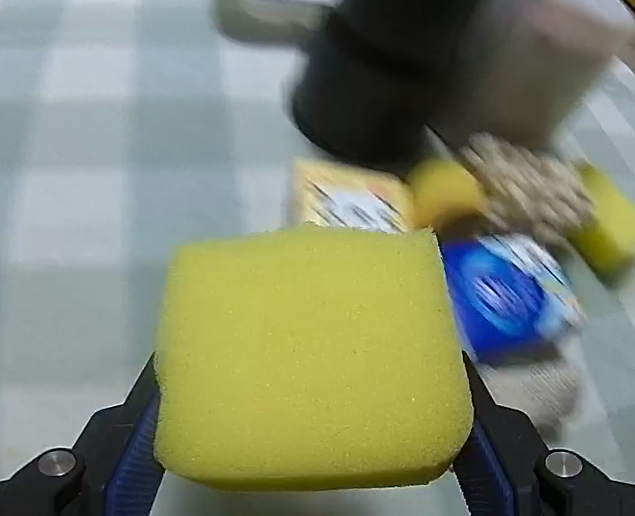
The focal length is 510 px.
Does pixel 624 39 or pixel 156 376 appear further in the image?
pixel 624 39

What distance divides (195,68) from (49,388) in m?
0.20

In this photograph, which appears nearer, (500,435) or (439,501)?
(500,435)

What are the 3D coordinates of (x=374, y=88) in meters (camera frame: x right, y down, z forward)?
(0.028, -0.080, 0.234)

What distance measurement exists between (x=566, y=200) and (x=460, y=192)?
0.06m

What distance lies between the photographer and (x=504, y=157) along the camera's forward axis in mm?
255

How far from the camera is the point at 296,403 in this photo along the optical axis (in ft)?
0.28

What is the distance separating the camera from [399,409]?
84 mm

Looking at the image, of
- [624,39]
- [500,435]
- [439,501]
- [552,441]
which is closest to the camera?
[500,435]

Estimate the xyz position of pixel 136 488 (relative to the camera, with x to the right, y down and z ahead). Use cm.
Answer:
(-3.0, 3.9, 7.7)

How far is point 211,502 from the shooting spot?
0.521 ft

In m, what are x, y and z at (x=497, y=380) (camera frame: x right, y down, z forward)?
(0.070, 0.048, 0.189)

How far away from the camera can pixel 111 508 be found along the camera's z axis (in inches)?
2.60

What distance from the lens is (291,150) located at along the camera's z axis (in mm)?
262

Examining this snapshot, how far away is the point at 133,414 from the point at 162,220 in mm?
142

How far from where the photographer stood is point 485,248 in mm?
222

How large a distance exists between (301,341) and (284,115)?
206mm

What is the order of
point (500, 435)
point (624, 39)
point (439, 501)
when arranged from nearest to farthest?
point (500, 435) → point (439, 501) → point (624, 39)

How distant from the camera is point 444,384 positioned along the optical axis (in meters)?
0.09

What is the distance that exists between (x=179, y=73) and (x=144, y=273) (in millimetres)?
134

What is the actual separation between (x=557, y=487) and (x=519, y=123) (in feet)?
0.83

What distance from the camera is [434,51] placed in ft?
0.73

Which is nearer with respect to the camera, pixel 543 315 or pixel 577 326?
pixel 543 315
